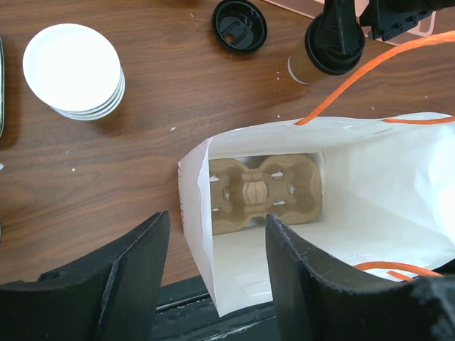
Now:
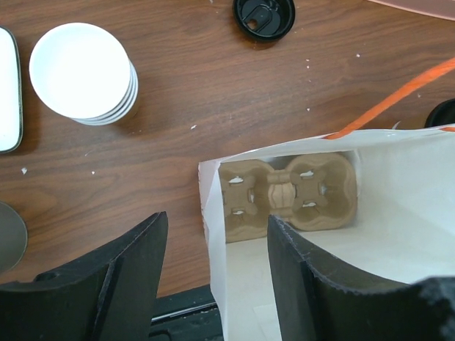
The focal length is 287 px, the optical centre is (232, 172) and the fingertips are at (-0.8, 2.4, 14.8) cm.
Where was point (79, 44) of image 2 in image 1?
[73, 43]
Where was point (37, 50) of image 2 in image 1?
[32, 46]
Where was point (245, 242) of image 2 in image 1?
[222, 235]
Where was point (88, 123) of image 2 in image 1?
[75, 117]
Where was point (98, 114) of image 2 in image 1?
[87, 109]
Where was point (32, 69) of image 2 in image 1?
[25, 64]
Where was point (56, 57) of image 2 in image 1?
[50, 54]
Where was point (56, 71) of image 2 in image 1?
[50, 67]
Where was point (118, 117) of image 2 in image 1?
[105, 113]
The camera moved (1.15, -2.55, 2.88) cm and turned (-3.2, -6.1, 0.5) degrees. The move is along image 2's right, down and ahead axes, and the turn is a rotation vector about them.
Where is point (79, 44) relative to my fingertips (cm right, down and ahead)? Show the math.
Match in image 1: (73, 43)
Lens distortion: small
Without the rotation = (73, 43) rotated by (3.2, 6.1, -0.5) degrees = (106, 32)
Parallax in x = 106 − 79 = 27 px
Pixels from centre = 106 − 232 = -126 px
Depth = (focal length × move right − pixels from centre × move ahead) ÷ parallax = (287 × 1.15 − (-126) × 2.88) ÷ 27 = (330.05 − (-362.88)) ÷ 27 = 692.93 ÷ 27 = 25.7 cm
Right of the camera ≈ -13.9 cm
Down from the camera ≈ -11.6 cm
From the fingertips = (right, down, depth) − fingertips = (-13.9, -11.6, 25.7) − (-0.8, 2.4, 14.8) = (-13.1, -14.0, 10.9) cm
Between the fingers? no
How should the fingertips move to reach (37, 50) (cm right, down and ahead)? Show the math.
Match in image 1: (32, 46)
Lens distortion: small
Without the rotation = (32, 46) rotated by (3.2, 6.1, -0.5) degrees = (69, 37)
Parallax in x = 69 − 37 = 32 px
Pixels from centre = 69 − 232 = -163 px
Depth = (focal length × move right − pixels from centre × move ahead) ÷ parallax = (287 × 1.15 − (-163) × 2.88) ÷ 32 = (330.05 − (-469.44)) ÷ 32 = 799.49 ÷ 32 = 25.0 cm
Right of the camera ≈ -17.2 cm
Down from the camera ≈ -10.8 cm
From the fingertips = (right, down, depth) − fingertips = (-17.2, -10.8, 25.0) − (-0.8, 2.4, 14.8) = (-16.4, -13.2, 10.2) cm
Between the fingers? no
